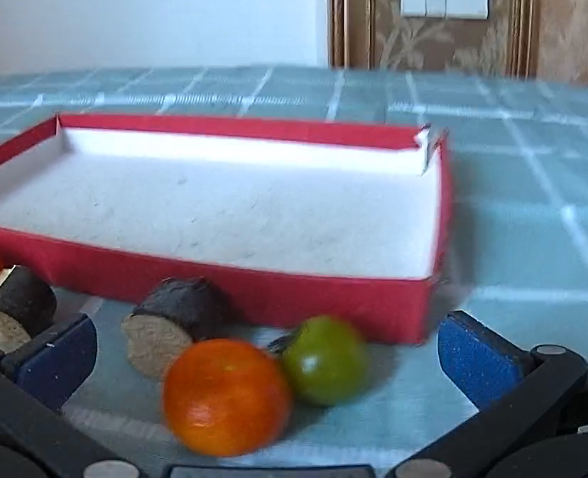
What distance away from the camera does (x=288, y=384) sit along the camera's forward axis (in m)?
0.19

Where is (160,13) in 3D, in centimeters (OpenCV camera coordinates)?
(-24.2, -40.7, 88.1)

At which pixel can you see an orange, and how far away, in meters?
(225, 397), 0.164 meters

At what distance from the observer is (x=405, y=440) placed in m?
0.18

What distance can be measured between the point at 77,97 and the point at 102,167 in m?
0.25

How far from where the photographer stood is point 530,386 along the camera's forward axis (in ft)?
0.26

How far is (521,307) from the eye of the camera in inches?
9.72

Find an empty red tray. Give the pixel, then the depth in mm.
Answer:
[146,264], 230 mm

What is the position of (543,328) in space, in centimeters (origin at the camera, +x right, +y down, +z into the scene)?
(11.9, 4.4, 23.2)

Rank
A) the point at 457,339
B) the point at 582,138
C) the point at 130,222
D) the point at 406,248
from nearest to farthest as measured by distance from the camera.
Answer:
the point at 457,339
the point at 406,248
the point at 130,222
the point at 582,138

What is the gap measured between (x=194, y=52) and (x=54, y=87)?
33.8cm

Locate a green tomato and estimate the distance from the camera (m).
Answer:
(325, 359), 0.185 m

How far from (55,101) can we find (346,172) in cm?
40.3

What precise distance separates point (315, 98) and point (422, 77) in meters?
0.18

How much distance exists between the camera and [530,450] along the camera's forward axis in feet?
0.20

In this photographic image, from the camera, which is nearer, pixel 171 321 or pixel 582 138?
pixel 171 321

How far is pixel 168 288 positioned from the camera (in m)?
0.21

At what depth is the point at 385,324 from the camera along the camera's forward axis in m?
0.22

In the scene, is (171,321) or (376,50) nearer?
(171,321)

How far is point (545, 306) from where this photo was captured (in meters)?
0.25
